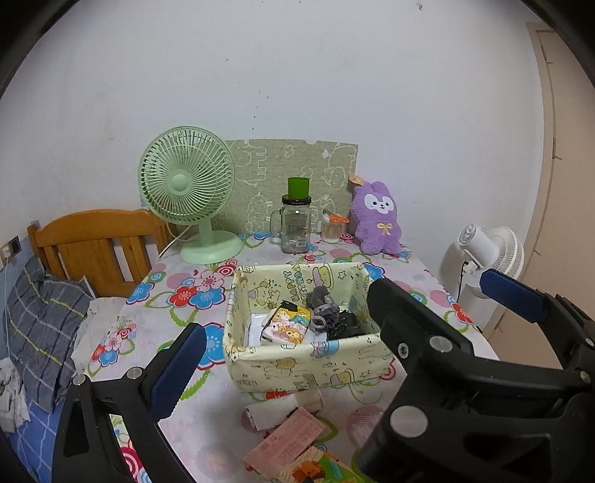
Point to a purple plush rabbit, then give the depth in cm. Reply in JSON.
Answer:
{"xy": [378, 219], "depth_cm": 57.5}

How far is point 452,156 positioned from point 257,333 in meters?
0.821

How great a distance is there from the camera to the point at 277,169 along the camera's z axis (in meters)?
0.612

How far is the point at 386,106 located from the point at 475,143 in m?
0.407

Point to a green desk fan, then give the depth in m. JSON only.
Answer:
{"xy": [188, 185], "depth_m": 0.389}

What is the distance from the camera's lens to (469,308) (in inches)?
39.08

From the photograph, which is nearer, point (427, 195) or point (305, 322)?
point (305, 322)

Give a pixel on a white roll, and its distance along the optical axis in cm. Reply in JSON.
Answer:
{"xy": [272, 412], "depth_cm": 21.6}

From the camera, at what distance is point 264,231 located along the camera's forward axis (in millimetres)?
695

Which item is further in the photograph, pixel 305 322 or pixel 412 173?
pixel 412 173

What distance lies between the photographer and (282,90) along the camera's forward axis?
1.635 feet

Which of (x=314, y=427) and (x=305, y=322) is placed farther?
(x=305, y=322)

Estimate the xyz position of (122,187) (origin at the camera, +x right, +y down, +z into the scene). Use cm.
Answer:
(-58.3, -23.9, 55.6)

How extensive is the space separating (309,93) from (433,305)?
61.2 cm

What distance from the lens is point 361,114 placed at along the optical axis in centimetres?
54.7

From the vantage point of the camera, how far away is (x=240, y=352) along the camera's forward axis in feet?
0.646

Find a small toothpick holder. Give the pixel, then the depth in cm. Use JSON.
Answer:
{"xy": [331, 230], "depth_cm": 62.6}

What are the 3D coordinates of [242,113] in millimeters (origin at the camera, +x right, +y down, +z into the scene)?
(-157, -400, 520)

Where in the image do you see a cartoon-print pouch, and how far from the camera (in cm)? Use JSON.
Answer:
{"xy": [286, 325], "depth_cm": 28.7}

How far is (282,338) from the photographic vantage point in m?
0.266

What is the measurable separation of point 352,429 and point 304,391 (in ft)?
0.255

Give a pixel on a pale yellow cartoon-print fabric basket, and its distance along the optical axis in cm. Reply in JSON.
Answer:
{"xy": [298, 366], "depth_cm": 21.8}

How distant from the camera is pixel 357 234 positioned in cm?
60.4
